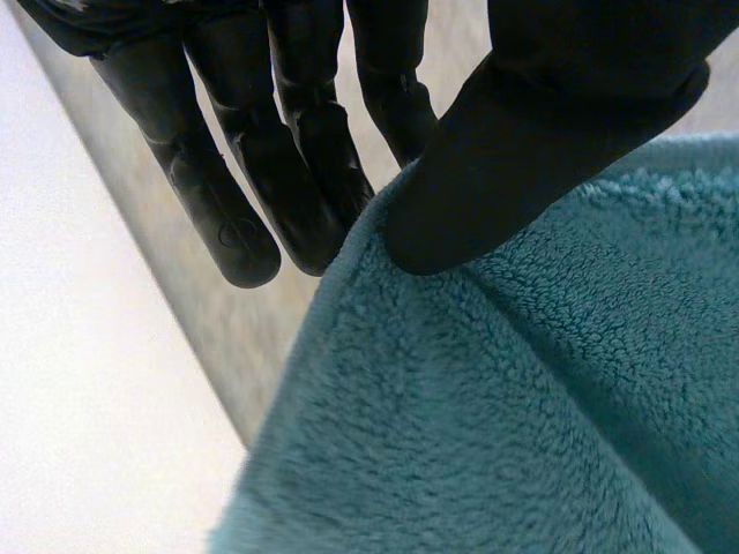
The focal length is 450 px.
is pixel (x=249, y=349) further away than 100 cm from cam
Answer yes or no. no
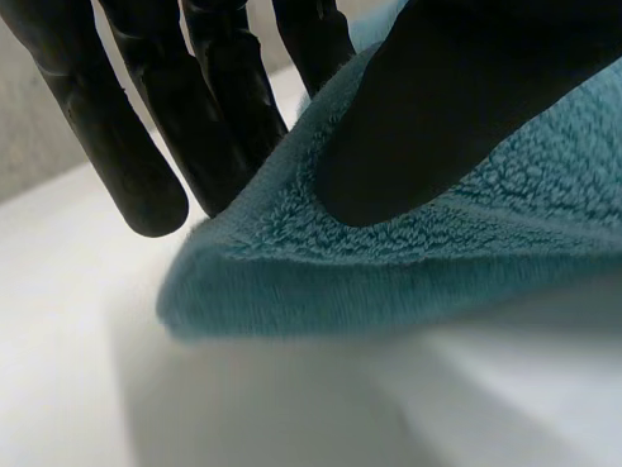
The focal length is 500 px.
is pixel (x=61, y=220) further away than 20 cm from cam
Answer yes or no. yes
